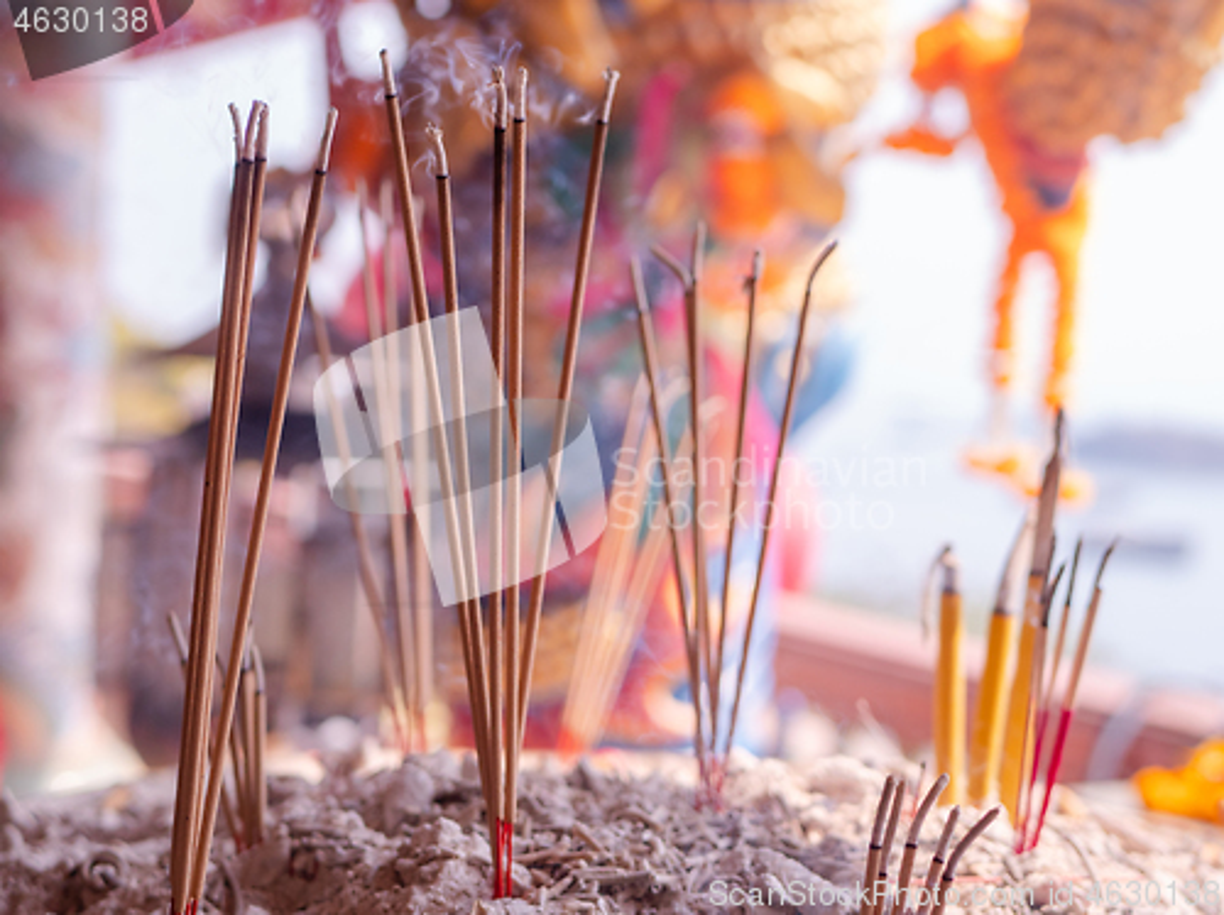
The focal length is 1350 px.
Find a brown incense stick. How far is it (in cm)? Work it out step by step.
Position in the image: (265, 492)
Endpoints: (192, 896), (331, 111)
Size in the image = √((331 − 192)² + (896 − 111)²) = 797 px
Physical size ≈ 22.3 cm
Distance = focal length × physical size ÷ size in the image = 1350 × 22.3 ÷ 797 = 37.8 cm
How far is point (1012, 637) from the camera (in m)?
0.491
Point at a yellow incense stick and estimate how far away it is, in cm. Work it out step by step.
Position in the image: (997, 676)
Endpoints: (975, 806), (1029, 514)
Size in the image = √((1029 − 975)² + (806 − 514)²) = 297 px
Physical size ≈ 10.8 cm
Distance = focal length × physical size ÷ size in the image = 1350 × 10.8 ÷ 297 = 49.1 cm
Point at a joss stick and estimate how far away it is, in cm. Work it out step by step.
Position in the image: (495, 470)
Endpoints: (495, 67), (495, 889)
Size in the image = 889 − 67 = 822 px
Physical size ≈ 24.3 cm
Distance = focal length × physical size ÷ size in the image = 1350 × 24.3 ÷ 822 = 39.9 cm
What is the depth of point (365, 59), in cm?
59.8
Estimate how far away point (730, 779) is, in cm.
49.7
